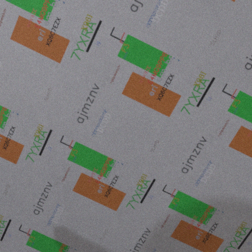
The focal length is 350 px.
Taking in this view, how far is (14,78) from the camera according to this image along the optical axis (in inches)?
5.73

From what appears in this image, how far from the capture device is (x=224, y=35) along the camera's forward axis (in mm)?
139

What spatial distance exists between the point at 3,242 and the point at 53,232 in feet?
0.085

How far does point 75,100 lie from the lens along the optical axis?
148 mm

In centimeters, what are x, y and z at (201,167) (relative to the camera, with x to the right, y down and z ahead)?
(3.3, 1.8, 15.5)

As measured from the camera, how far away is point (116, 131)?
151 millimetres

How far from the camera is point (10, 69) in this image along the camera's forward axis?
14.4cm

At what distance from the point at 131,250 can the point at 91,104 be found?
73 millimetres

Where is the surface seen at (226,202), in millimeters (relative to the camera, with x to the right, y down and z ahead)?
(44, 34, 160)

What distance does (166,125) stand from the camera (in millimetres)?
150

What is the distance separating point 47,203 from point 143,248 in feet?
0.164

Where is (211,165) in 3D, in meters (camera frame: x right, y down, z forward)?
(0.037, 0.017, 0.155)

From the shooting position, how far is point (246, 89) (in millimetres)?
145

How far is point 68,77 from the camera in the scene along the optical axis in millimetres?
145

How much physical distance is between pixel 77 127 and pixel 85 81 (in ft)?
0.066

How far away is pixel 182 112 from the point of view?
0.486ft
